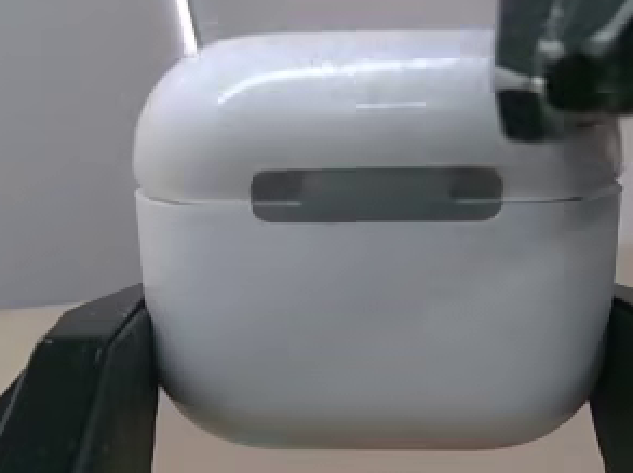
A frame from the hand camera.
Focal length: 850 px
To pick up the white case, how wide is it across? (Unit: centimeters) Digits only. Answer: 4.6
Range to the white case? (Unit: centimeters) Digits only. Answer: 7.9
